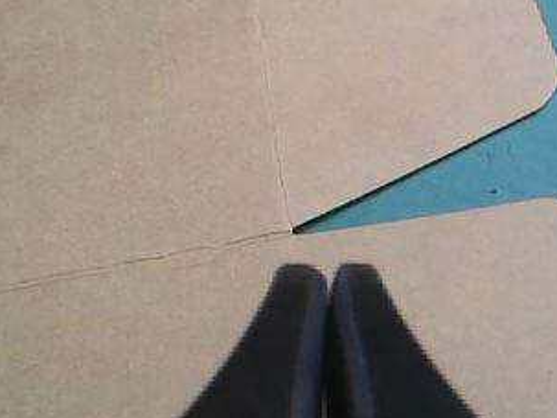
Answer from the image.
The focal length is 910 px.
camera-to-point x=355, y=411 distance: 8.7cm.
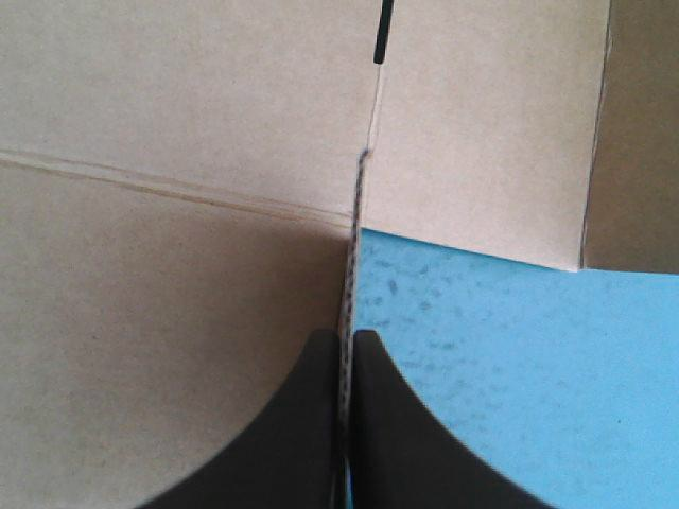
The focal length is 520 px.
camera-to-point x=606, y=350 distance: 23.3cm.
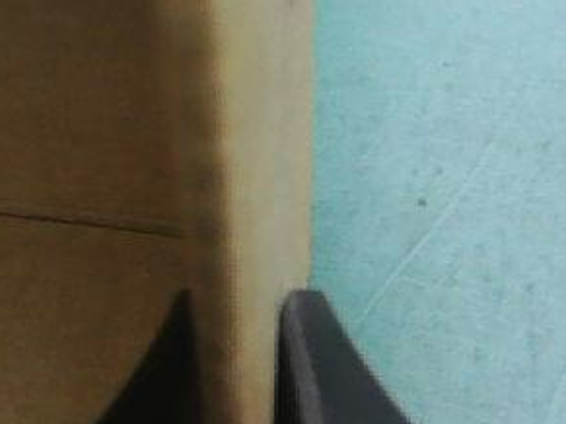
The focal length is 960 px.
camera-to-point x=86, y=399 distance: 20.5cm.
